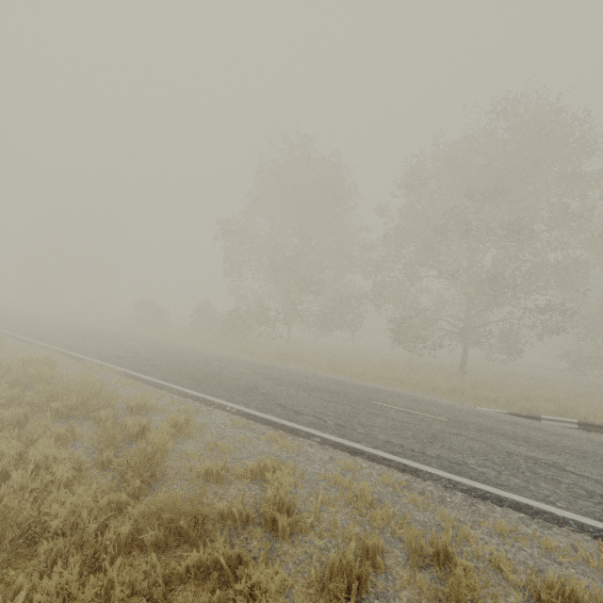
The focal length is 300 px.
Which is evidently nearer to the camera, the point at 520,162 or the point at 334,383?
the point at 334,383

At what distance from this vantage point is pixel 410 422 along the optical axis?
8.19 metres

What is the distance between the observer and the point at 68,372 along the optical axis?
32.6 ft

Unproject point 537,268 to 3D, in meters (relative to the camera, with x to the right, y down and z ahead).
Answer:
(15.60, -2.15, 19.92)

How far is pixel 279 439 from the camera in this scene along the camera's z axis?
6426 mm

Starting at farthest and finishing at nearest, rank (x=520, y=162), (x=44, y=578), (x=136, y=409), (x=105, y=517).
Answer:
(x=520, y=162)
(x=136, y=409)
(x=105, y=517)
(x=44, y=578)

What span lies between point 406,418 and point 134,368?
367 inches

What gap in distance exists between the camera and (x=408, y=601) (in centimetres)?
303

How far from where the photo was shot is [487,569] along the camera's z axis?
11.7 feet

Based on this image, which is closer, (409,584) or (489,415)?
(409,584)

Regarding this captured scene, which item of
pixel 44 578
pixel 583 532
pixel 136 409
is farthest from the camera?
pixel 136 409

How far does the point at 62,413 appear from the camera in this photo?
252 inches

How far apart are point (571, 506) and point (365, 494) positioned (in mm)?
3552

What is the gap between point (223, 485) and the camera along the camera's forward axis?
454cm

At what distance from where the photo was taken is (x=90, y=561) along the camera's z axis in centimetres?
303

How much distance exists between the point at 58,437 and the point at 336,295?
1034 inches

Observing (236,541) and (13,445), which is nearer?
(236,541)

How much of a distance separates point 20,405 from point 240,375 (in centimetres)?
624

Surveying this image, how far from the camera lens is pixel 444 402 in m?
11.6

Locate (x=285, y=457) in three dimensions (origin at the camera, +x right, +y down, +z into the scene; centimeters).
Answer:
(-32, 301, 582)
